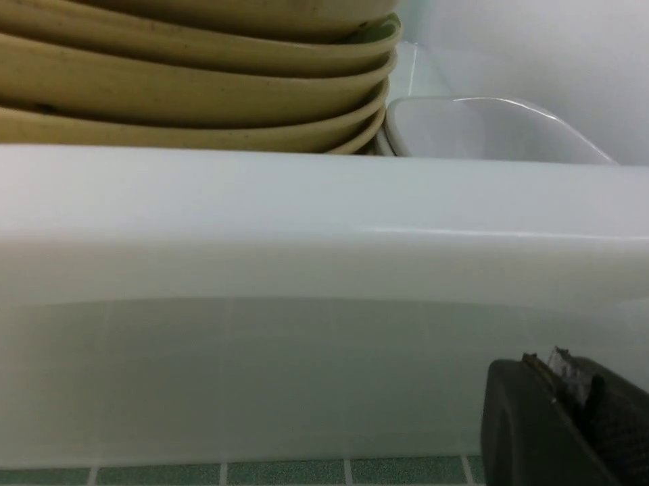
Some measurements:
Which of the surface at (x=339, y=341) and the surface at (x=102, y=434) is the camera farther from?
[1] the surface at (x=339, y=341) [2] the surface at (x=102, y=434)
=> [2] the surface at (x=102, y=434)
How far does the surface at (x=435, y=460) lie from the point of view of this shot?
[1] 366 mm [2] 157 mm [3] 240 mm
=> [3] 240 mm
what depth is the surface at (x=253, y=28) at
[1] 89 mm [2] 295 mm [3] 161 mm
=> [3] 161 mm
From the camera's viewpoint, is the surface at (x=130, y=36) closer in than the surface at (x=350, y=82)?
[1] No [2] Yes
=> [2] Yes
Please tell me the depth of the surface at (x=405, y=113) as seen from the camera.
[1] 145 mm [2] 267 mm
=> [2] 267 mm
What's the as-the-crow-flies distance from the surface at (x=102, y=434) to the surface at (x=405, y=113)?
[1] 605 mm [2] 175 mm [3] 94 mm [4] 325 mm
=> [2] 175 mm
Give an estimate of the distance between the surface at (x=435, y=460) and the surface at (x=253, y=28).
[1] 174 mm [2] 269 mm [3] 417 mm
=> [1] 174 mm
